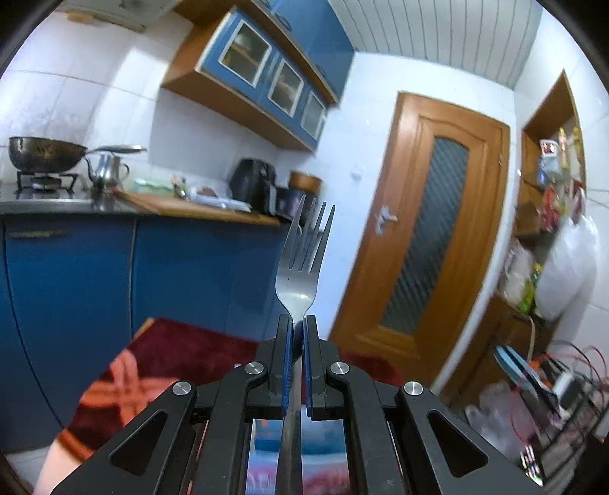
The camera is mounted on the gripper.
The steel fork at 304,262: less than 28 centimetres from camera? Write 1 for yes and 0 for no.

1

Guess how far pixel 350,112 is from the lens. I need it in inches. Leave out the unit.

56.3

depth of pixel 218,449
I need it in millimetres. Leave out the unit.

42

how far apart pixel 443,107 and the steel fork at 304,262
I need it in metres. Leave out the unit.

1.687

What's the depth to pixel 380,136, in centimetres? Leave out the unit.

135.9

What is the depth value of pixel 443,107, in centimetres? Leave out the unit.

109.3

